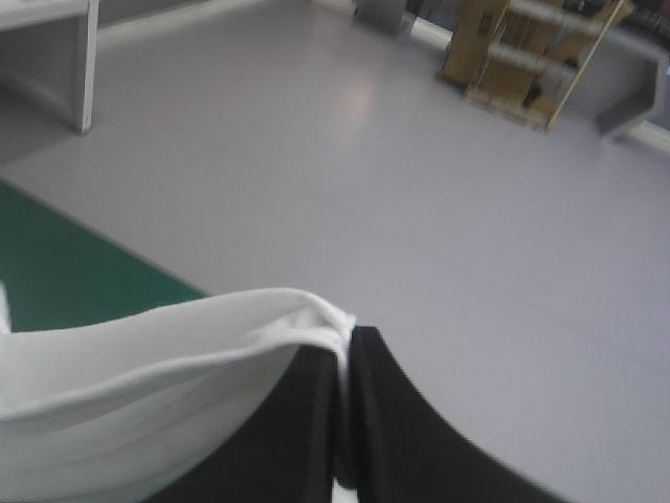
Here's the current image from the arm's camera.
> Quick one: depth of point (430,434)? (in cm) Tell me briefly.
In camera coordinates, point (430,434) has a depth of 7.5 centimeters.
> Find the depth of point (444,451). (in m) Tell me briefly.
From where the picture was taken, point (444,451) is about 0.071 meters away.
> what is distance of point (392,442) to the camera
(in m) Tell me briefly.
Point (392,442) has a depth from the camera of 0.073 meters.
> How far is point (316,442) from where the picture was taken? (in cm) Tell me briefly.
Point (316,442) has a depth from the camera of 7.4 centimeters.
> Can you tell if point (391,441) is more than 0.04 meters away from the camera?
yes
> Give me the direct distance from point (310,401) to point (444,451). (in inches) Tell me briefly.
The straight-line distance between point (310,401) and point (444,451) is 0.9 inches.
